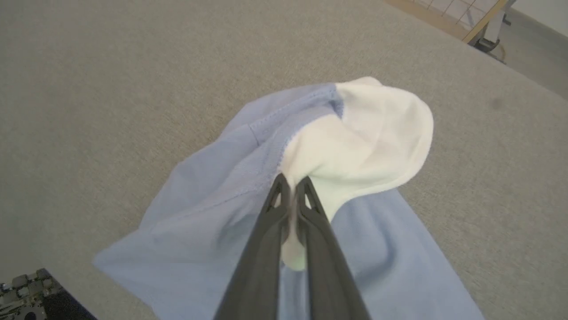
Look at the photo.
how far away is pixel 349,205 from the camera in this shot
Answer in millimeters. 181
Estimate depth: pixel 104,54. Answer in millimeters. 245
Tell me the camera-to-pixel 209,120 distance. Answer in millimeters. 220
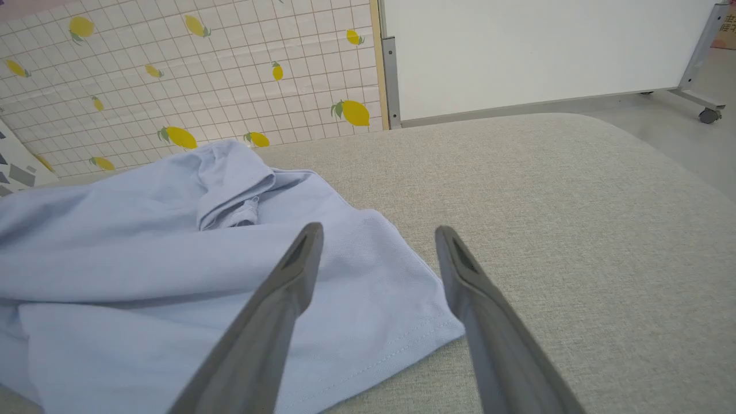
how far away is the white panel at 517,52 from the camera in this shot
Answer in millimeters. 956
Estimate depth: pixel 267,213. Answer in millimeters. 266
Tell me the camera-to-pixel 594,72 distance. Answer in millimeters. 1006
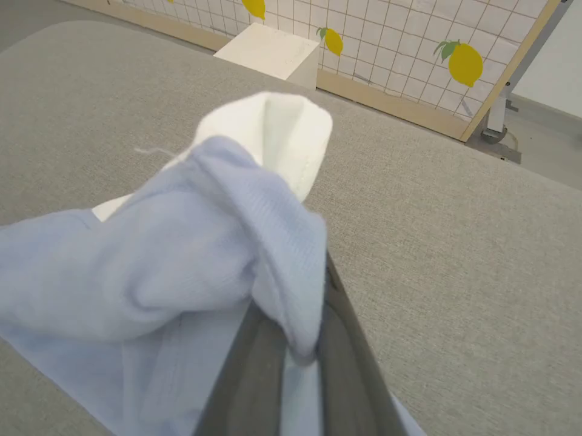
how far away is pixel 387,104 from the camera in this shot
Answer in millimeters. 864
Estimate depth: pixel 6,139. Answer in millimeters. 315
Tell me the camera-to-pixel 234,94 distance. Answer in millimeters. 361
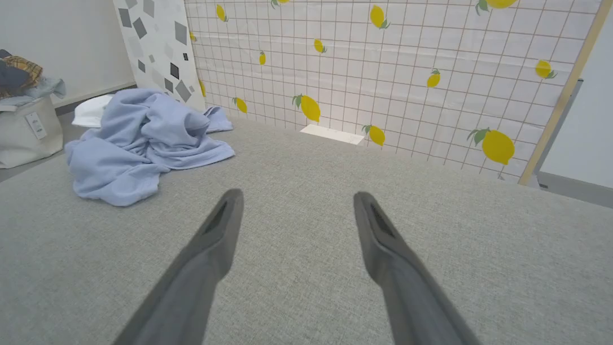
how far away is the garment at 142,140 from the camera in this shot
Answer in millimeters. 349
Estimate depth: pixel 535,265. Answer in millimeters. 234
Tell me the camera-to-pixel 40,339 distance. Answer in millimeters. 183
